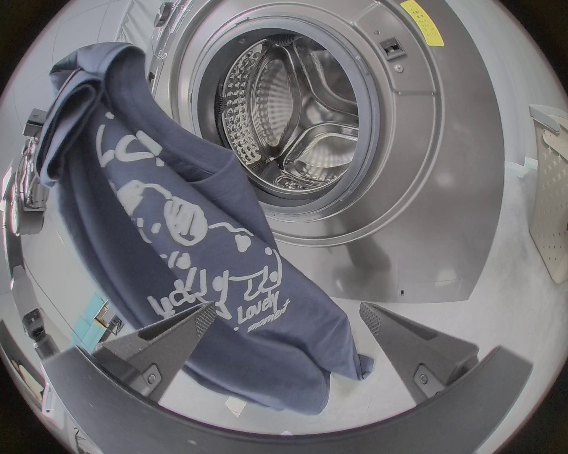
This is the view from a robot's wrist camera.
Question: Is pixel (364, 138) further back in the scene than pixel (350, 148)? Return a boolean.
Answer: False

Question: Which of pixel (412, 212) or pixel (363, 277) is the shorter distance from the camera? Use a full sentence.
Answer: Of pixel (412, 212) and pixel (363, 277), the camera is closer to pixel (412, 212).

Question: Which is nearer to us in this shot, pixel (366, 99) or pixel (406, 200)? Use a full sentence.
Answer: Looking at pixel (366, 99) and pixel (406, 200), what sits nearer the lens is pixel (366, 99).

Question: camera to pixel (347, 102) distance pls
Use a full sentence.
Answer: The estimated depth of pixel (347, 102) from the camera is 32.0 cm.

